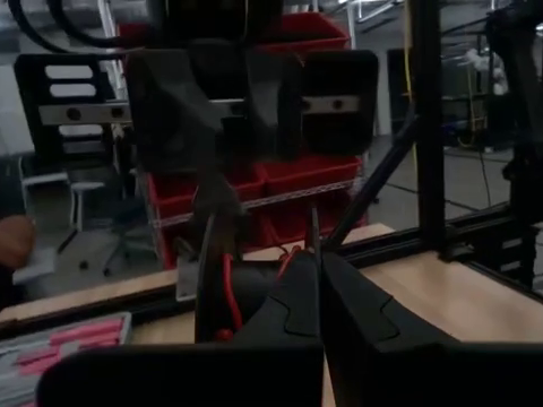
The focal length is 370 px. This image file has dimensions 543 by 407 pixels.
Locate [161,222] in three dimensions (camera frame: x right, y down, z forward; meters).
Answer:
(-0.559, 0.096, 1.887)

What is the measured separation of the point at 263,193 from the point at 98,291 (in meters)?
1.344

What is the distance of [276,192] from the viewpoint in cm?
198.2

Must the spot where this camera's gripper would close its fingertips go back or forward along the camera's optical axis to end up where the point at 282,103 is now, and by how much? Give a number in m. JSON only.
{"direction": "forward", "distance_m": 0.079}

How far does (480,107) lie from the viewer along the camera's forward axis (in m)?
4.776

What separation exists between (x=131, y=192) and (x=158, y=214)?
1235 mm

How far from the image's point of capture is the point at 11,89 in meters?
4.013

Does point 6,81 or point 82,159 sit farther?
point 6,81

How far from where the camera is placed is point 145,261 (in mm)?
2944

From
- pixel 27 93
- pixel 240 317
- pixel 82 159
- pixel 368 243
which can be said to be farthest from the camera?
pixel 368 243

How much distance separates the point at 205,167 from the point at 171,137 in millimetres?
30

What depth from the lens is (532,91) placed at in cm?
65.1

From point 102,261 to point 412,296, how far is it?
3.050 metres

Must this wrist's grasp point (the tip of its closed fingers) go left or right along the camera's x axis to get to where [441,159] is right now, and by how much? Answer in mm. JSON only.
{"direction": "right", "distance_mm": 265}

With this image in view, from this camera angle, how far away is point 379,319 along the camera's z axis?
0.213 ft

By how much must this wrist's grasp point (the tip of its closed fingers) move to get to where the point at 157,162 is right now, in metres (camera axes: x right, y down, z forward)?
(-0.071, -0.040, 0.074)

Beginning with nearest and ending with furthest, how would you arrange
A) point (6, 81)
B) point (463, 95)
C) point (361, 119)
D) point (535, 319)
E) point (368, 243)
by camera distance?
point (361, 119) < point (535, 319) < point (368, 243) < point (6, 81) < point (463, 95)

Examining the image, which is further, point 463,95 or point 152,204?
point 463,95

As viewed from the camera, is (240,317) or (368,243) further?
(368,243)

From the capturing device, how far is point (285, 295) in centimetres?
7.6

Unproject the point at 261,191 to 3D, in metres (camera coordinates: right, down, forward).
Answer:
(-0.050, -0.063, 1.971)

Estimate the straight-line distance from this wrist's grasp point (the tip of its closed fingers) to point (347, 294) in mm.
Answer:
32

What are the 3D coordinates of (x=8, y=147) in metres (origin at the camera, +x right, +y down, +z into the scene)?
(-2.835, -0.602, 4.058)

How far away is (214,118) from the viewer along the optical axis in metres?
0.152

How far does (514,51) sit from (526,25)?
0.049 m

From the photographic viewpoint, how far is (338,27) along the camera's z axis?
1.929 metres

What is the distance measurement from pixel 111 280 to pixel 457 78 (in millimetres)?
4842
